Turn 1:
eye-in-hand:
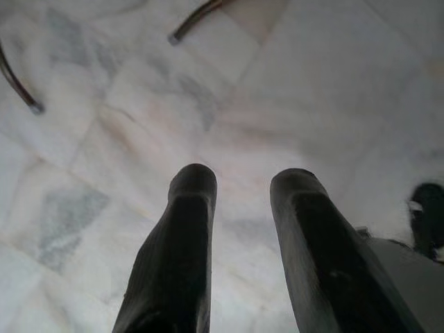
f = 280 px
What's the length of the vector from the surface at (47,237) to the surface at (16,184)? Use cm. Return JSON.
{"answer_cm": 16.5}
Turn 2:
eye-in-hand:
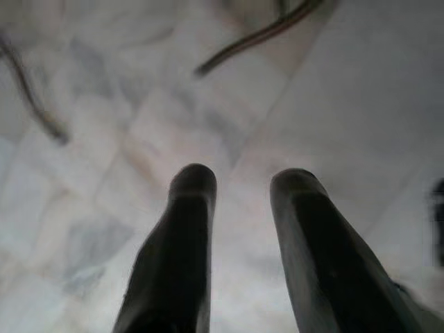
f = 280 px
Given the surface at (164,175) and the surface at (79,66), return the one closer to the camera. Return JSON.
{"answer": "surface at (164,175)"}
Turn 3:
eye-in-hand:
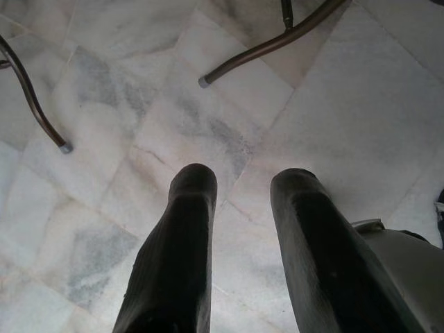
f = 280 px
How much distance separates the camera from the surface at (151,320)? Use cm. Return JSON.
{"answer_cm": 13.3}
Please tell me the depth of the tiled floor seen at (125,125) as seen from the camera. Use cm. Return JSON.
{"answer_cm": 71.4}
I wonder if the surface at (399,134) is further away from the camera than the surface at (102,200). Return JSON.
{"answer": false}
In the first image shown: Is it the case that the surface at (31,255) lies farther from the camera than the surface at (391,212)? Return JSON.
{"answer": true}
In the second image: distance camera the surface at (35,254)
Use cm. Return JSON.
{"answer_cm": 76.2}
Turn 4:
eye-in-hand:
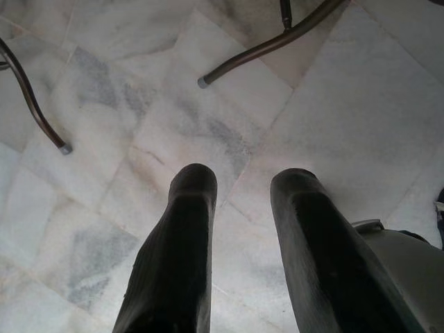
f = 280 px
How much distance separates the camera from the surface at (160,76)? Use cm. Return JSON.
{"answer_cm": 69.8}
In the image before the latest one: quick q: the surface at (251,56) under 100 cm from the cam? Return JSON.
{"answer": true}
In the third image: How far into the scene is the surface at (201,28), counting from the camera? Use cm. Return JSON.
{"answer_cm": 67.3}
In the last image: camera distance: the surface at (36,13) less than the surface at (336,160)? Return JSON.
{"answer": false}
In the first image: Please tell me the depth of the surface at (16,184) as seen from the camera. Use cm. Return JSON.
{"answer_cm": 74.2}
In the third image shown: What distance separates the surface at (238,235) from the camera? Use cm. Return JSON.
{"answer_cm": 65.6}
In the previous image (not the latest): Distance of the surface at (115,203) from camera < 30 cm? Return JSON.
{"answer": false}
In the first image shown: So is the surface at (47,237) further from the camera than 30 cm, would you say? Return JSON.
{"answer": true}
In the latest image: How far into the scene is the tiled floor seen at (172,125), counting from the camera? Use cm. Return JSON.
{"answer_cm": 68.9}
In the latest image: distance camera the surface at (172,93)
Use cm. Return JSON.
{"answer_cm": 69.3}
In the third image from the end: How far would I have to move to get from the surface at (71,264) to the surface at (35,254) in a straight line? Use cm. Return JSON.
{"answer_cm": 12.0}
